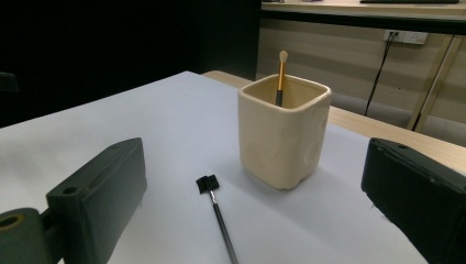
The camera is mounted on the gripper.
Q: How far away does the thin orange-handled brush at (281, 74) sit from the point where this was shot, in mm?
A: 294 mm
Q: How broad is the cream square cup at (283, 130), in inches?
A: 3.9 in
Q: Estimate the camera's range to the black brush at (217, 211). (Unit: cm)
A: 25.8 cm
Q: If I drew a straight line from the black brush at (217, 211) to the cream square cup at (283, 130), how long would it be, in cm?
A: 11.3 cm
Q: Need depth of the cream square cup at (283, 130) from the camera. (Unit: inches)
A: 9.1 in
